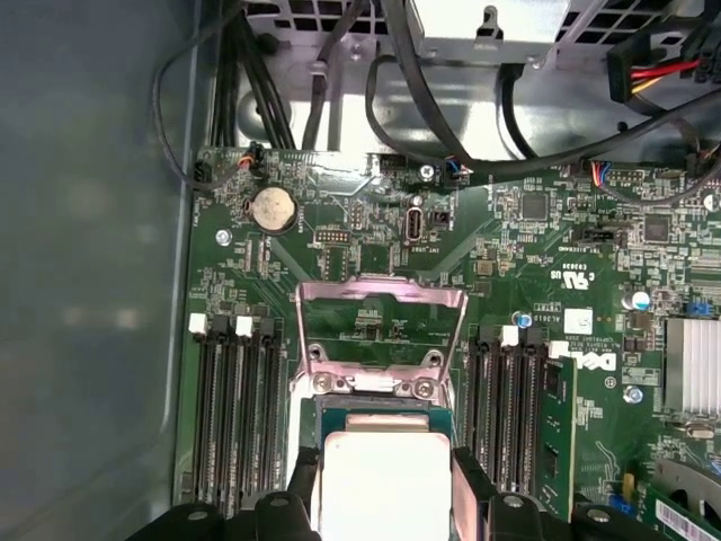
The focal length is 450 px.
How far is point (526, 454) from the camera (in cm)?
20.2
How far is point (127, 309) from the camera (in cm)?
16.4
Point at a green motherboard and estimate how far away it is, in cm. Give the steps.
Location: (544, 286)
Opposite edges: (187, 332), (666, 335)
Span in the image = sqrt((666 - 187)^2 + (335 - 332)^2) = 479 px
Physical span ≈ 21.9 cm
Depth = focal length * physical span / span in the image = 450 * 21.9 / 479 = 20.6 cm
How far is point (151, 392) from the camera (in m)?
0.188
